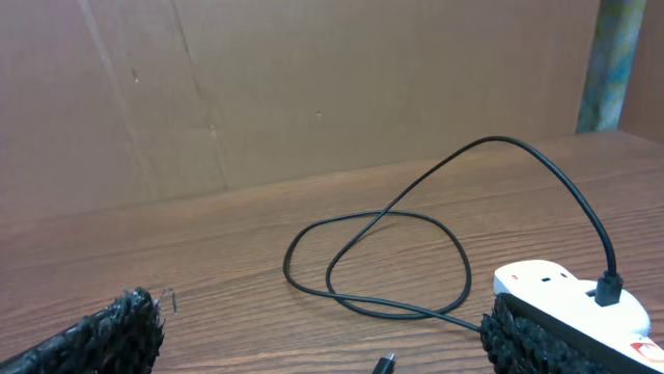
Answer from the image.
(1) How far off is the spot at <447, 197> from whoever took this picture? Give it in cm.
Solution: Roughly 48.2 centimetres from the viewpoint.
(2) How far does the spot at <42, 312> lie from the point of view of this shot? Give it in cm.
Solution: It's 40.1 centimetres away.
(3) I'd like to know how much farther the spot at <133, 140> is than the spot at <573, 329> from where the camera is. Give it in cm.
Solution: It's 52.4 centimetres farther away.
